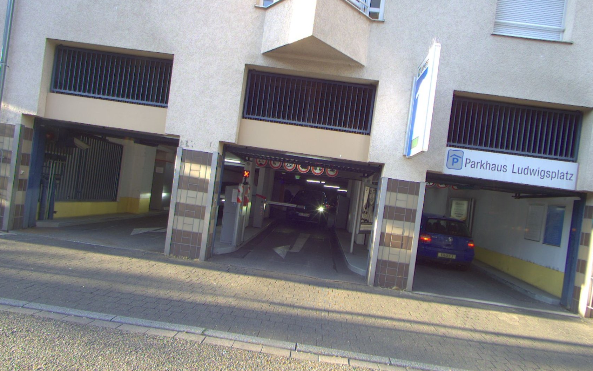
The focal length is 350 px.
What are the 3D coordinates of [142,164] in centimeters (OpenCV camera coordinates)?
(-518, -67, 1179)

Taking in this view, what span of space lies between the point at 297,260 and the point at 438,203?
328 inches

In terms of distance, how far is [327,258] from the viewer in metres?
8.89

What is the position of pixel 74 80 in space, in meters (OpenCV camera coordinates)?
(-5.44, -2.46, 8.68)

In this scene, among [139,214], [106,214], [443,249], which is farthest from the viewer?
[139,214]

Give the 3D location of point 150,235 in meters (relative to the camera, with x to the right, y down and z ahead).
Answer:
(-3.73, 1.24, 8.88)

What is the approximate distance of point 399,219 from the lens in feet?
21.3

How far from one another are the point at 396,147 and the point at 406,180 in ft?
2.02

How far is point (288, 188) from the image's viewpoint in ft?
115

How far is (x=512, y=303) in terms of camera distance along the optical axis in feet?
22.2

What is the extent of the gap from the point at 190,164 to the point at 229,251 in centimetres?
215

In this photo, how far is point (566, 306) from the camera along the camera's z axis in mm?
6823

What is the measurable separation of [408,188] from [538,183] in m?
2.52

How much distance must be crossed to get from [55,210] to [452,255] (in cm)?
1003

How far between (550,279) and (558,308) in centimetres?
107

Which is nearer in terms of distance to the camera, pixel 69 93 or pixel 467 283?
pixel 69 93

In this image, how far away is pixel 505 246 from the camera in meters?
9.63

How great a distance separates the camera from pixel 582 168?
6461 millimetres

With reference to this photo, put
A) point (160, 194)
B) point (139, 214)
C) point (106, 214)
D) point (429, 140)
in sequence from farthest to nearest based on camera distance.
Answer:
point (160, 194) → point (139, 214) → point (106, 214) → point (429, 140)

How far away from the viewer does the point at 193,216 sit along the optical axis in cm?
670

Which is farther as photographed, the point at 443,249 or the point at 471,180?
the point at 443,249

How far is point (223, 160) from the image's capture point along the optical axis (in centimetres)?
702

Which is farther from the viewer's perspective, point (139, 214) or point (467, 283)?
point (139, 214)
